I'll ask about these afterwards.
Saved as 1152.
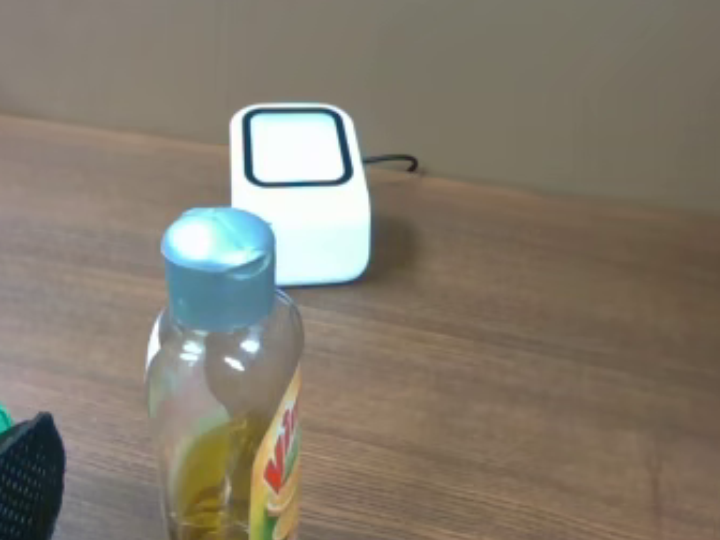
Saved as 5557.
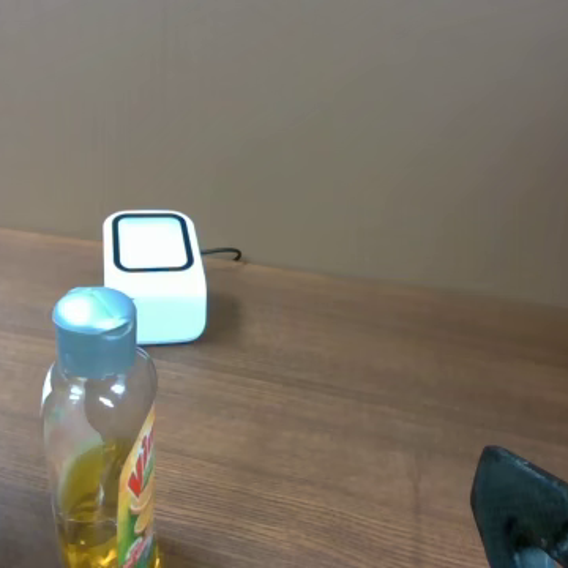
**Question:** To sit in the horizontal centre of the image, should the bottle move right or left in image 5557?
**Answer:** right

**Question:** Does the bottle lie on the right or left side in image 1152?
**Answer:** left

